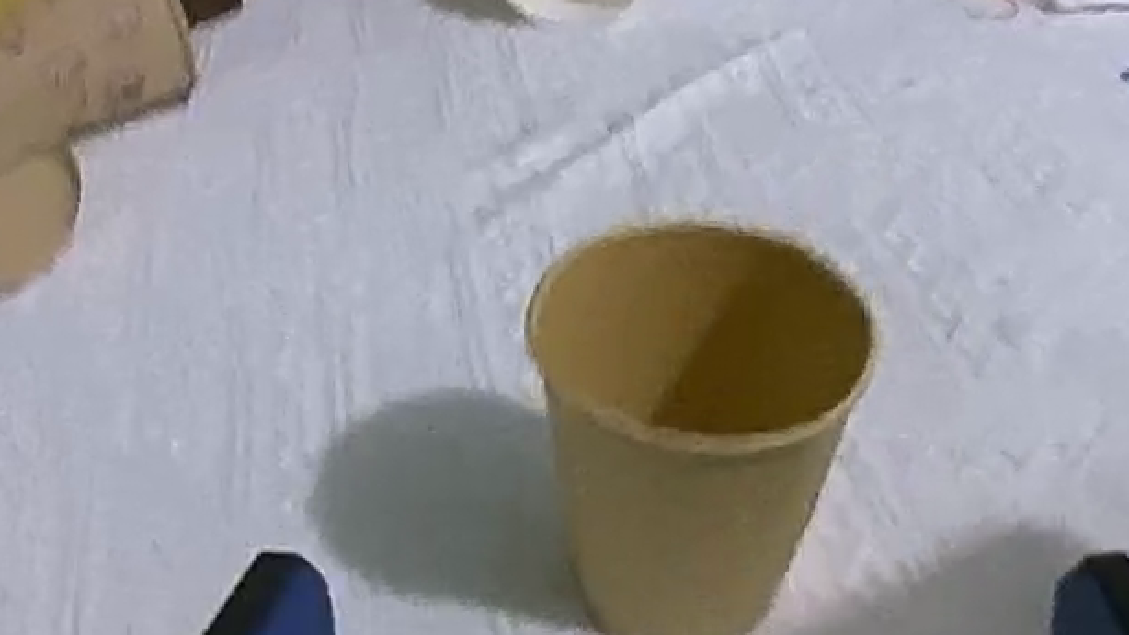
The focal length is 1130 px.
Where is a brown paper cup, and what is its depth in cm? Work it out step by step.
Position in the image: (705, 361)
Endpoints: (678, 226), (759, 617)
Size in the image = √((759 − 678)² + (617 − 226)²) = 399 px
True size ≈ 9.1 cm
Distance from the camera = focal length × true size / size in the image = 1130 × 9.1 / 399 = 25.8 cm
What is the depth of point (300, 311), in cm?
34.5
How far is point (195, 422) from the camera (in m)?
0.303
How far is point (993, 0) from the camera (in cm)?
57.8
